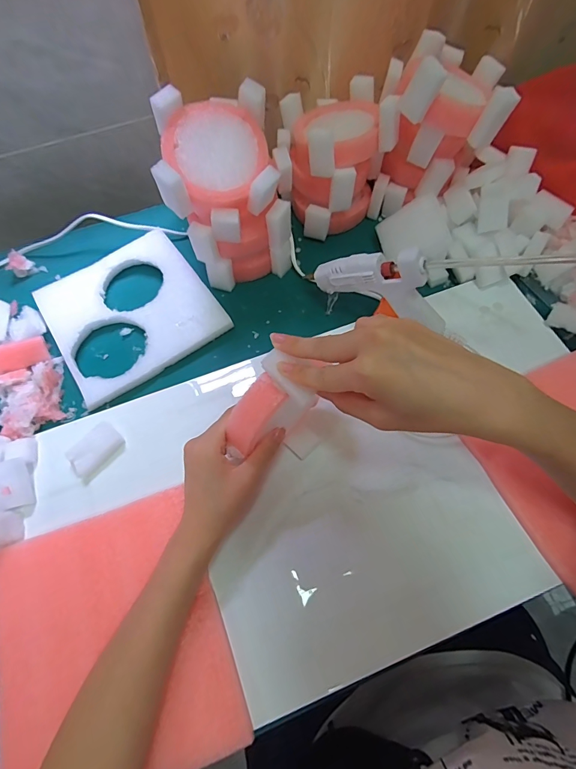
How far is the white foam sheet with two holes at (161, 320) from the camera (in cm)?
44.5
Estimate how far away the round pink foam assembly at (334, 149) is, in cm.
45.4
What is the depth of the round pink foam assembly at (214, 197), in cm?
40.9
